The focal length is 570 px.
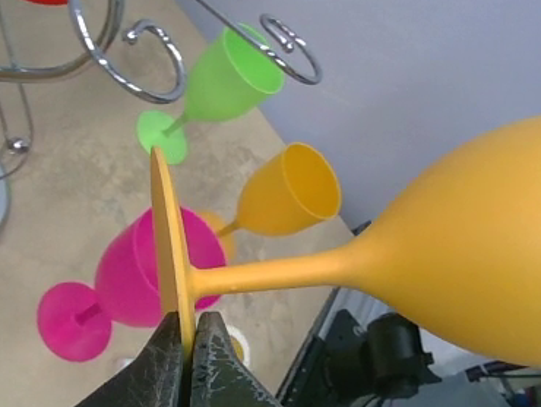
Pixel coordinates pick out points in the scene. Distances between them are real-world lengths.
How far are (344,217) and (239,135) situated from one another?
9.60 inches

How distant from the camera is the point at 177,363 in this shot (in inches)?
4.08

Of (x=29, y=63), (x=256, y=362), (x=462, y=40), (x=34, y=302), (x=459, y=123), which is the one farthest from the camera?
(x=459, y=123)

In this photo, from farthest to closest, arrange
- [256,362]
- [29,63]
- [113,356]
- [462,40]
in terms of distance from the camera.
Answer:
[462,40] → [256,362] → [29,63] → [113,356]

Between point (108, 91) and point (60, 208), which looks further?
point (108, 91)

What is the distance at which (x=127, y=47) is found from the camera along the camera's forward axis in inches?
28.19

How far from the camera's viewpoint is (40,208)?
52.9 centimetres

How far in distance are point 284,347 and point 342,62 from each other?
403 millimetres

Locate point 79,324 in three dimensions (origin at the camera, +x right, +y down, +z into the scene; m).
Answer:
(-0.173, 0.109, 0.498)

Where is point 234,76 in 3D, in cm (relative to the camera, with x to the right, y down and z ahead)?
(-3.6, -12.4, 56.5)

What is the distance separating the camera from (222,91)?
584 mm

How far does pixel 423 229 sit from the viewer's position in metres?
0.154

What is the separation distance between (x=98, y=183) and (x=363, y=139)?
42.5cm

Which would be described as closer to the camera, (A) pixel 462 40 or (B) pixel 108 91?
(B) pixel 108 91

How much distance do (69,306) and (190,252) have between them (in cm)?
14.2

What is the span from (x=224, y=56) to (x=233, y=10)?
307 millimetres

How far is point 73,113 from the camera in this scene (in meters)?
0.607

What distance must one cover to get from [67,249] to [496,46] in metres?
0.567

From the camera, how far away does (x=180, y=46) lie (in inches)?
31.40

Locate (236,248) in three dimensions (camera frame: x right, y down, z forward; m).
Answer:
(-0.044, 0.055, 0.702)

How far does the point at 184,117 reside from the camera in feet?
2.150

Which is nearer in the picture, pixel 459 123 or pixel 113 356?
pixel 113 356

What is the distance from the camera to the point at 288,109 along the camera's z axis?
883 mm
